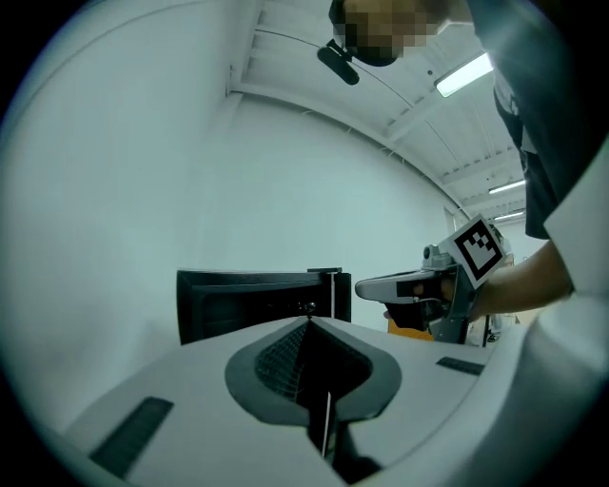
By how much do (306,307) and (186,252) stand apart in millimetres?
818

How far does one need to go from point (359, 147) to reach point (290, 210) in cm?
129.8

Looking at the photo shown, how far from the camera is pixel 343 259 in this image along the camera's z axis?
122.1 cm

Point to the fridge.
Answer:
(257, 301)

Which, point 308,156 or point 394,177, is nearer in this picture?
point 308,156

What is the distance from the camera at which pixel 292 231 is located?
3.553ft

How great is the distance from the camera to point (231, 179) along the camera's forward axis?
938 millimetres

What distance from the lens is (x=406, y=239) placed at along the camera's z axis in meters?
1.595

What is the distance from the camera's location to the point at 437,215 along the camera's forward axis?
6.831 ft

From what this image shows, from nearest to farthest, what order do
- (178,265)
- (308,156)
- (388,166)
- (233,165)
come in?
(178,265) → (233,165) → (308,156) → (388,166)

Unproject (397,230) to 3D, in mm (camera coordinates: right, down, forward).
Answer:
(1100, -164, 1545)

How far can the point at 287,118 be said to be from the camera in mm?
1226

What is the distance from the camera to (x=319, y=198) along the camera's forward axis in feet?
3.986

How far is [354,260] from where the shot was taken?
126.4cm

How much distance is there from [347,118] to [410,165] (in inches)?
58.90

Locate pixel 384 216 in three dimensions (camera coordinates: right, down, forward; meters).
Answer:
(0.904, -0.319, 1.496)

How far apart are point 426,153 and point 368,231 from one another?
208.7 centimetres

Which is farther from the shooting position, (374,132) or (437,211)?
(437,211)
